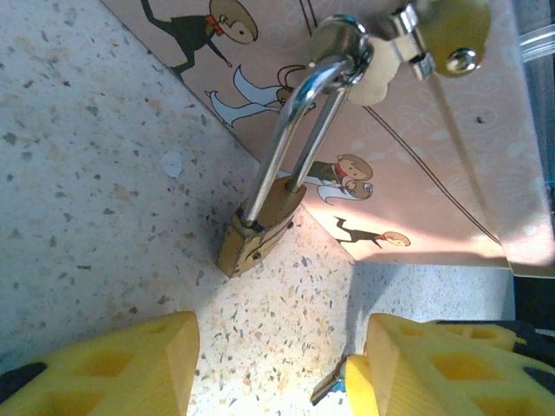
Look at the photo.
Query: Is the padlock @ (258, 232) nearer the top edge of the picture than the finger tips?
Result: Yes
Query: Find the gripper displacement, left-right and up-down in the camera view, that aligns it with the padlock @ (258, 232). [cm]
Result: Left: 0.7 centimetres and up: 2.4 centimetres
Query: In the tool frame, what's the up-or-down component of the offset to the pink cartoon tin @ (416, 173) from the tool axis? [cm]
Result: Up: 3.6 centimetres
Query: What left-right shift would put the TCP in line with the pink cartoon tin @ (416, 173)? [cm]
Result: Right: 4.0 centimetres
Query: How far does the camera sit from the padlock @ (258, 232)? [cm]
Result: Around 9.4 centimetres
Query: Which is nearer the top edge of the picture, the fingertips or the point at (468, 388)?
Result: The fingertips
